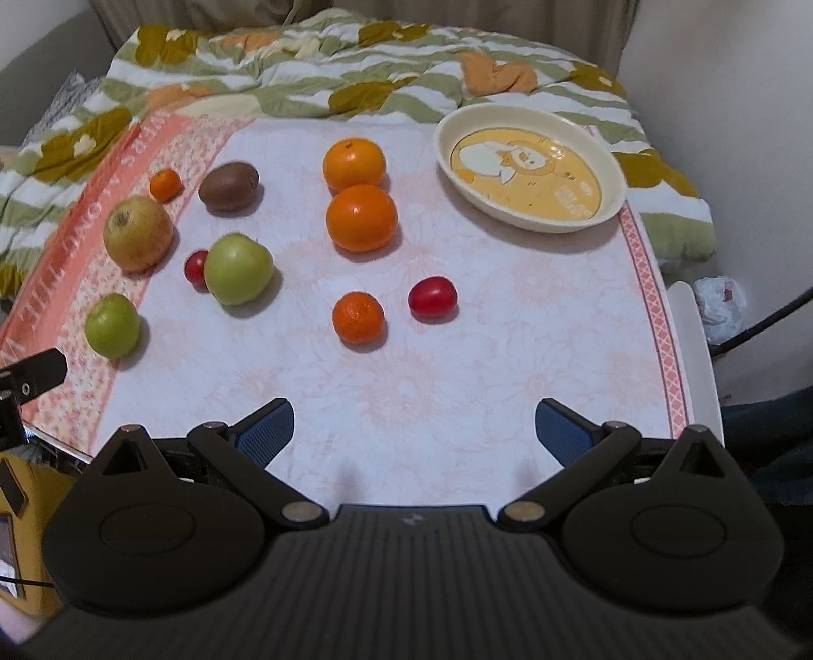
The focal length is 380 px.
### Give your best guess for how wide the cherry tomato near (433, 296) is. In cm, please. No need to be exact. Digits only.
4

### Which one is more in the foreground, the cream oval dish or the kiwi?
kiwi

### What's the distance to the green apple near (238, 269) from the camera position? In cm, please. No need to be exact. Digits only.
25

